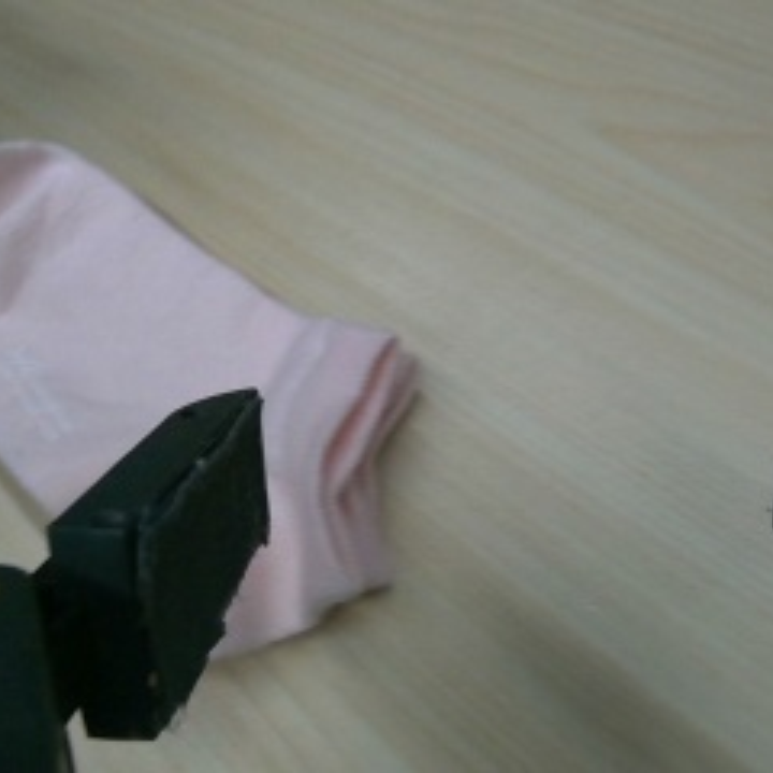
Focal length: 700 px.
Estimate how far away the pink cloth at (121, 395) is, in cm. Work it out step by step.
Actual size ≈ 8.1 cm
Edges: (36, 498), (228, 267)
Size in the image = √((228 − 36)² + (498 − 267)²) = 300 px
Depth = focal length × actual size / size in the image = 700 × 8.1 / 300 = 18.9 cm
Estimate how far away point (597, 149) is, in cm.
22.3
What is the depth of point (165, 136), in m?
0.252
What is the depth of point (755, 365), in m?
0.180
